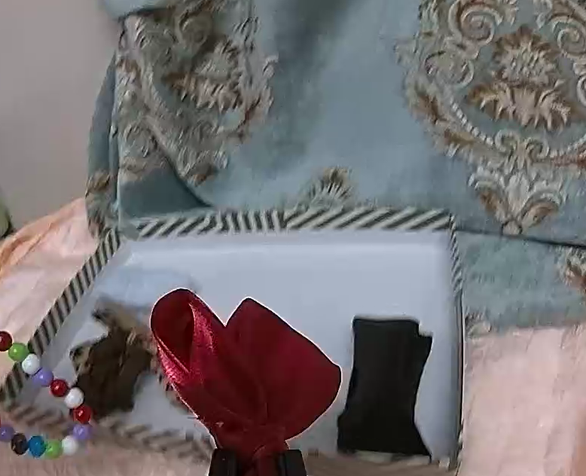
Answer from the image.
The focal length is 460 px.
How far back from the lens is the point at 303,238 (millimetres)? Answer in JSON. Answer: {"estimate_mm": 420}
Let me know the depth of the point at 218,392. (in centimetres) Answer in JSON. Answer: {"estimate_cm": 12.3}
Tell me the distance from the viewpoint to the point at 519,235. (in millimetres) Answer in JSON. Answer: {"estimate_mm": 366}
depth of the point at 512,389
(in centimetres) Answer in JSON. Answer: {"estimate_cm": 26.7}
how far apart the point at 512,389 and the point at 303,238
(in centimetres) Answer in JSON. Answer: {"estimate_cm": 22.4}
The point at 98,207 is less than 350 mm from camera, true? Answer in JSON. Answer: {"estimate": false}
